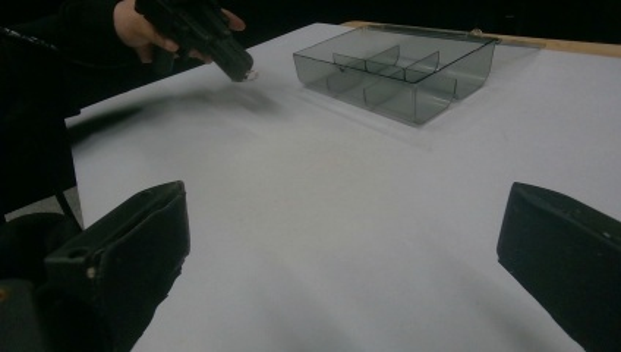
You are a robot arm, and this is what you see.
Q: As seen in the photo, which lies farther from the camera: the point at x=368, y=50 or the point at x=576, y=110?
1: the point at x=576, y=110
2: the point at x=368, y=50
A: 2
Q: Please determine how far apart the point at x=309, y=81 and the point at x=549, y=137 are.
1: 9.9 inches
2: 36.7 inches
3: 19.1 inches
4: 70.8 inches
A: 1
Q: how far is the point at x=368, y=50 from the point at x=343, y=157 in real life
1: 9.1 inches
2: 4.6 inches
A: 1
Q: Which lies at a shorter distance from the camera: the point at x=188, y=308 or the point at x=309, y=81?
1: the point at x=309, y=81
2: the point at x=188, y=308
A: 2
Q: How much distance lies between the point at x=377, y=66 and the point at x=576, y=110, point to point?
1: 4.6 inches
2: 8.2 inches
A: 2
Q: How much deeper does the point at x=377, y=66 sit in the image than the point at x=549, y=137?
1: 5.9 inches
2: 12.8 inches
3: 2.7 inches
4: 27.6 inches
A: 1
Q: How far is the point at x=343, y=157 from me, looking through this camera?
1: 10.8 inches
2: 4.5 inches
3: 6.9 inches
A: 1
